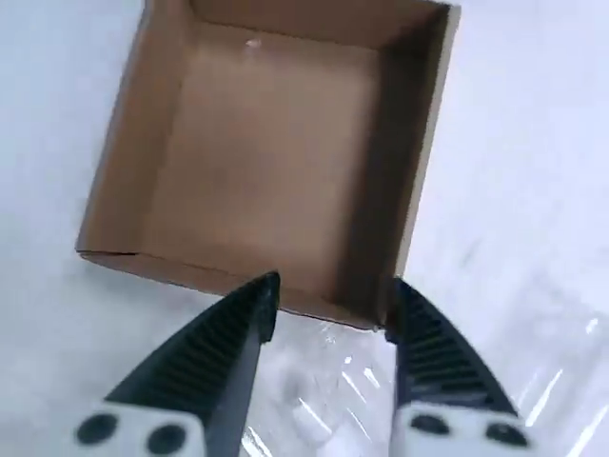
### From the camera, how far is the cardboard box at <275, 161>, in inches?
Close to 10.2 inches.

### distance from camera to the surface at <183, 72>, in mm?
Around 267 millimeters.

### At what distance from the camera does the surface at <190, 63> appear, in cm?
Maybe 27.1 centimeters.

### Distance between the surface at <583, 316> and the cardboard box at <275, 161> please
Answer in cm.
About 19.0 centimeters apart.

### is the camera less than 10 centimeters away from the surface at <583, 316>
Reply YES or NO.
NO.

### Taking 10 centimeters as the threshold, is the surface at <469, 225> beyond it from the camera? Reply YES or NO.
YES.

